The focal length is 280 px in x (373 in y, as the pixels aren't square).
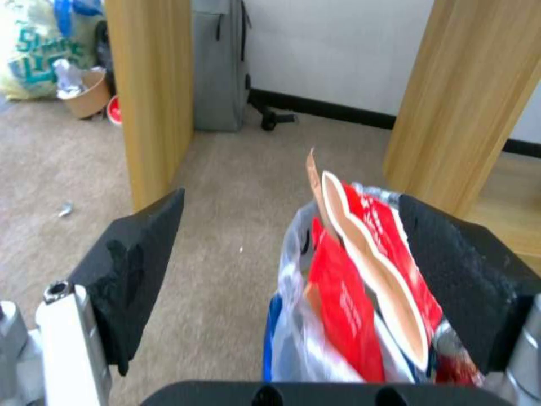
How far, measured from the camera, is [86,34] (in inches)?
35.32

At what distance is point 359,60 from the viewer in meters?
1.041

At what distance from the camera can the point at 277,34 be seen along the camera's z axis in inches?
39.78

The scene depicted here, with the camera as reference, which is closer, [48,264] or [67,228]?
[48,264]

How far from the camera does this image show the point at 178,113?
2.440 feet

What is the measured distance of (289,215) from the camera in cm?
72.3

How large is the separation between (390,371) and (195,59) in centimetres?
84.3

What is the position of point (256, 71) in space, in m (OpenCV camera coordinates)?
(-0.050, -0.393, 1.073)

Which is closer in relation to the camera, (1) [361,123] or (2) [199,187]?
(2) [199,187]

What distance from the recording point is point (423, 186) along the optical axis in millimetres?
701

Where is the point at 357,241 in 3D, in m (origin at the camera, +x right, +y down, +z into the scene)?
(0.084, 0.025, 0.261)

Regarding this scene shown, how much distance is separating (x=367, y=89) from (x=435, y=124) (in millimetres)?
458

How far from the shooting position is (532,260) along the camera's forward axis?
60.0cm

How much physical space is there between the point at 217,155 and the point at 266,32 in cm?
42.0

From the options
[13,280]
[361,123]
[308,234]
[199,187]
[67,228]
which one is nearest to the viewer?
[308,234]

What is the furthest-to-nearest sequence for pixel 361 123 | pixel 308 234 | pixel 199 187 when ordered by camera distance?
pixel 361 123 > pixel 199 187 > pixel 308 234

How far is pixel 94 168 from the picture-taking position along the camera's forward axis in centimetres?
73.3

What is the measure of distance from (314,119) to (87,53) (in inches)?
32.78

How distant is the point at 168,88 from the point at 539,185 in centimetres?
107.7

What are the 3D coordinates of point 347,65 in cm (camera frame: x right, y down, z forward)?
(30.1, -40.2, 105.0)

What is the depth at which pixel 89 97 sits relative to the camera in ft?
2.801

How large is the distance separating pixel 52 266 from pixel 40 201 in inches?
6.96
